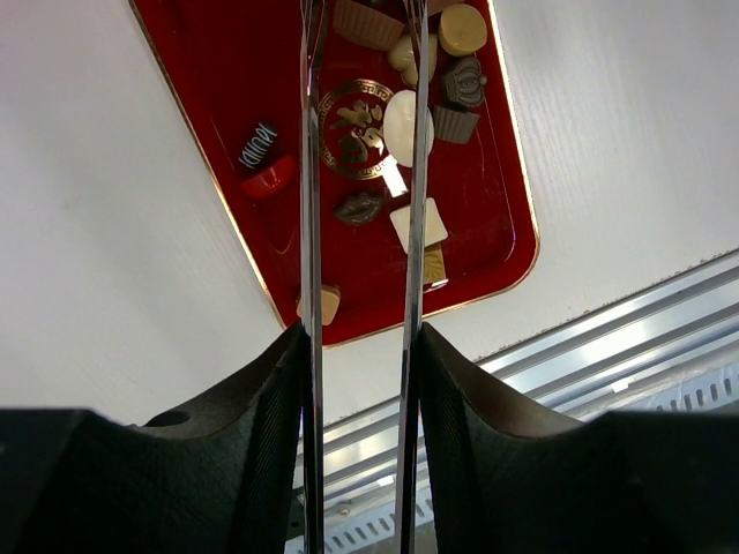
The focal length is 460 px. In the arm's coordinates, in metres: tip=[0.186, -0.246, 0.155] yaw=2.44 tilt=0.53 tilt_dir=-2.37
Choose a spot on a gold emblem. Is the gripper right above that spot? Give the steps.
Gold emblem: pixel (352, 110)
Where the gripper would land: (348, 230)
Error right in the image ≈ 0.002 m
Error up in the image ≈ 0.070 m
Image right, in the arm's axes = (cos(yaw), sin(yaw)) = (cos(2.44), sin(2.44)) = (-0.764, 0.645)
Image up, in the arm's axes = (-sin(yaw), cos(yaw)) = (-0.645, -0.764)
Move = error right × image right + error up × image up = 0.002 × (-0.764, 0.645) + 0.070 × (-0.645, -0.764) = (-0.047, -0.052) m
Target = tip + move = (0.186, -0.246) + (-0.047, -0.052) = (0.139, -0.298) m
Distance to move = √((-0.047)² + (-0.052)²) = 0.070 m
Lined up (within 0.02 m)? 0.070 ≥ 0.02, so no
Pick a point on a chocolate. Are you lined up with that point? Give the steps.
Chocolate: pixel (358, 208)
Where the gripper would land: (348, 230)
Error right in the image ≈ 0.005 m
Error up in the image ≈ 0.016 m
Image right, in the arm's axes = (cos(yaw), sin(yaw)) = (cos(2.44), sin(2.44)) = (-0.764, 0.645)
Image up, in the arm's axes = (-sin(yaw), cos(yaw)) = (-0.645, -0.764)
Move = error right × image right + error up × image up = 0.005 × (-0.764, 0.645) + 0.016 × (-0.645, -0.764) = (-0.014, -0.009) m
Target = tip + move = (0.186, -0.246) + (-0.014, -0.009) = (0.172, -0.255) m
Distance to move = √((-0.014)² + (-0.009)²) = 0.017 m
Lined up (within 0.02 m)? 0.017 < 0.02, so yes
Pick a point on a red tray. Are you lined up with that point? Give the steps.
Red tray: pixel (226, 52)
Where the gripper would land: (348, 230)
Error right in the image ≈ -0.065 m
Error up in the image ≈ 0.098 m
Image right, in the arm's axes = (cos(yaw), sin(yaw)) = (cos(2.44), sin(2.44)) = (-0.764, 0.645)
Image up, in the arm's axes = (-sin(yaw), cos(yaw)) = (-0.645, -0.764)
Move = error right × image right + error up × image up = -0.065 × (-0.764, 0.645) + 0.098 × (-0.645, -0.764) = (-0.014, -0.117) m
Target = tip + move = (0.186, -0.246) + (-0.014, -0.117) = (0.172, -0.363) m
Distance to move = √((-0.014)² + (-0.117)²) = 0.118 m
Lined up (within 0.02 m)? 0.118 ≥ 0.02, so no
